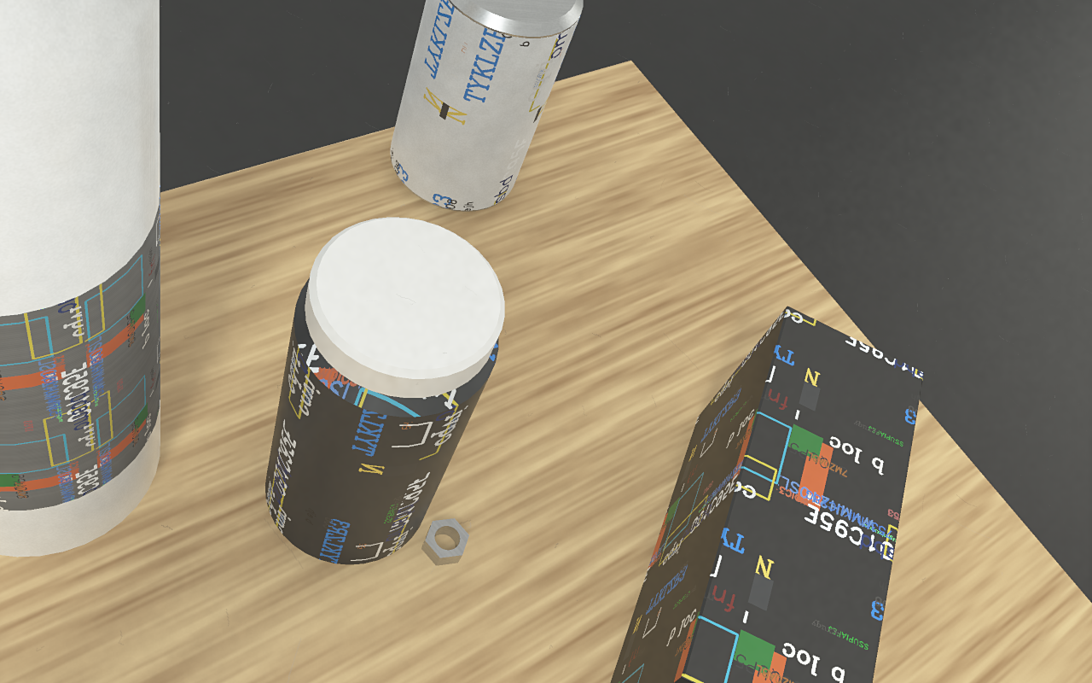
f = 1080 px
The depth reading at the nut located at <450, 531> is 44 centimetres.
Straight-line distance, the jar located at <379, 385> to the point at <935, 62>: 237 centimetres.
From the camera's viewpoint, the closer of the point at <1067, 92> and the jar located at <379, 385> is the jar located at <379, 385>.
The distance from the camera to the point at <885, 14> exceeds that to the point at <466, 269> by 212 centimetres.
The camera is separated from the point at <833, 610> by 37 centimetres.
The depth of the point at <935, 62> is 241 centimetres.
